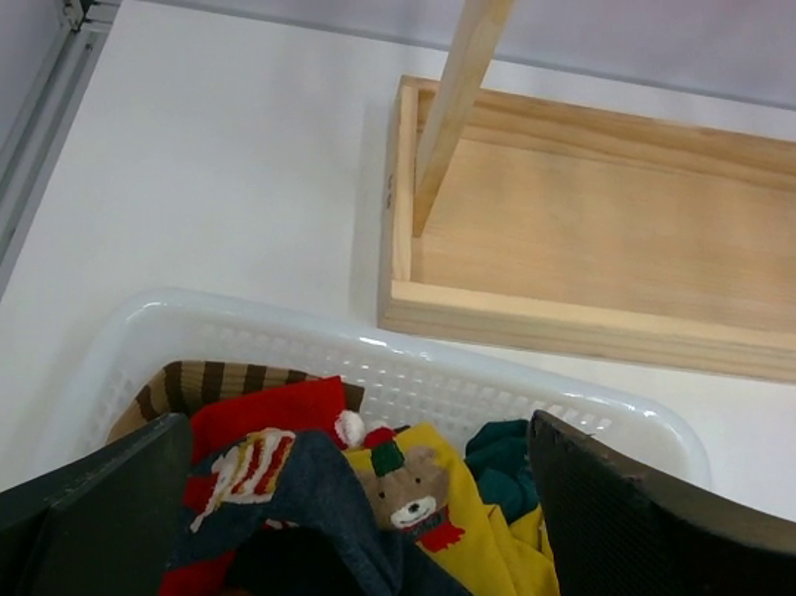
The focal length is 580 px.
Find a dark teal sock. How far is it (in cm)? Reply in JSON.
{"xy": [507, 455], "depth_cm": 34.4}
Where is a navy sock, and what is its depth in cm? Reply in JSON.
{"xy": [379, 551], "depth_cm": 28.4}
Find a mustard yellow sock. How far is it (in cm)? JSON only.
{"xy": [519, 587], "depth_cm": 28.0}
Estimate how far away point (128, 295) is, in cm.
43.5
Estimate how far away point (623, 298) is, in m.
0.490
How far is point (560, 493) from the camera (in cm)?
12.6
